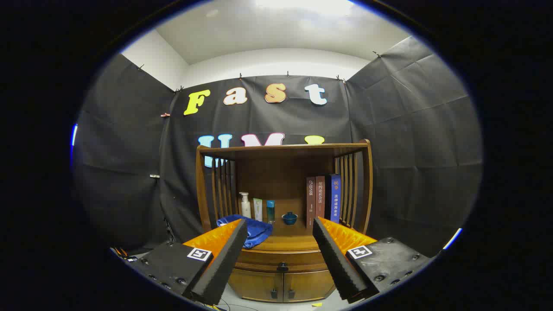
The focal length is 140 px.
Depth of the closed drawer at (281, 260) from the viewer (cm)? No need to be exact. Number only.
36
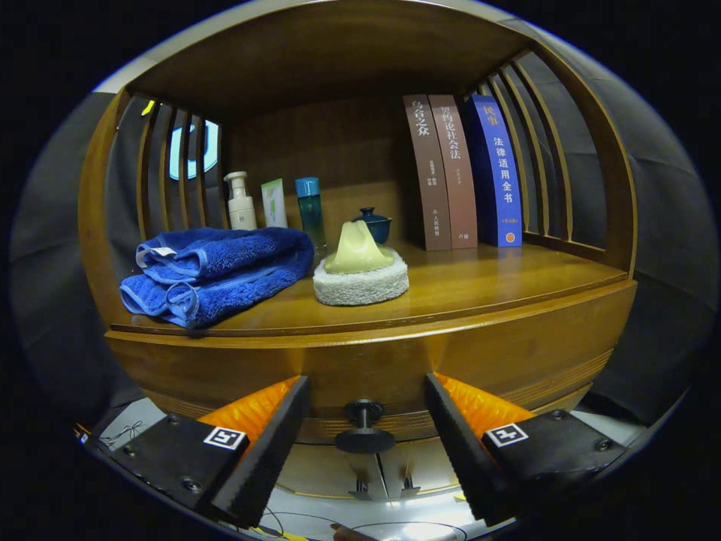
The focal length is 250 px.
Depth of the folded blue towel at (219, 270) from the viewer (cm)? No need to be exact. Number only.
18
